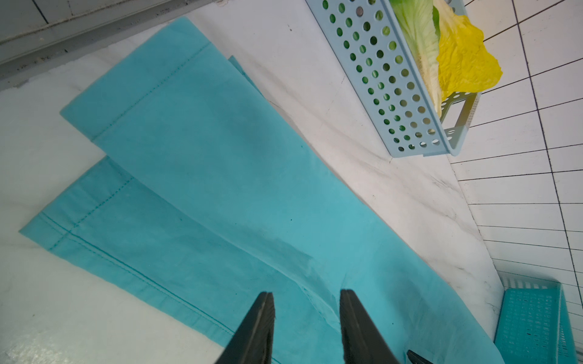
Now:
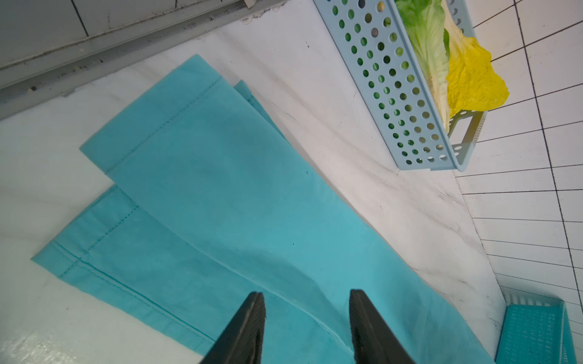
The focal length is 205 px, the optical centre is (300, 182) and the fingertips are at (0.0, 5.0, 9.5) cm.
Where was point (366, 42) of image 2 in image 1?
[351, 23]
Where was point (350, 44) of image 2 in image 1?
[335, 25]
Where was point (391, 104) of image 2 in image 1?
[380, 88]
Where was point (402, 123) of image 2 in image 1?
[392, 108]
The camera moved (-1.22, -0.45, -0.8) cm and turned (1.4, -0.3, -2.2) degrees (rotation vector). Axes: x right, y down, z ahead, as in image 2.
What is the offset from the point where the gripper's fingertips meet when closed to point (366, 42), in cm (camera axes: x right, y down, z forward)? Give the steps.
In image 1: (351, 23)
Lens distortion: small
With the camera's turn undone = (351, 23) rotated by (-1.4, 0.3, 2.2) degrees = (357, 33)
Shift in x = 357 − 366 = -9 px, too small to triangulate
Estimated depth ≈ 24.2 cm
Right of the camera ≈ 7.8 cm
Down from the camera ≈ -15.5 cm
From the fingertips = (right, down, depth) − fingertips = (7.8, -15.5, 24.2) − (0.0, 5.0, 9.5) = (7.8, -20.5, 14.7) cm
Would the fingertips close on that exact spot? no
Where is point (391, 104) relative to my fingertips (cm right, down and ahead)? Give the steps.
In image 1: (380, 88)
Lens distortion: small
With the camera's turn undone = (380, 88) rotated by (-1.4, 0.3, 2.2) degrees = (384, 97)
Shift in x = 384 − 391 = -7 px, too small to triangulate
Estimated depth ≈ 26.4 cm
Right of the camera ≈ 11.6 cm
Down from the camera ≈ -9.5 cm
From the fingertips = (right, down, depth) − fingertips = (11.6, -9.5, 26.4) − (0.0, 5.0, 9.5) = (11.6, -14.5, 16.9) cm
Would the fingertips close on that exact spot? no
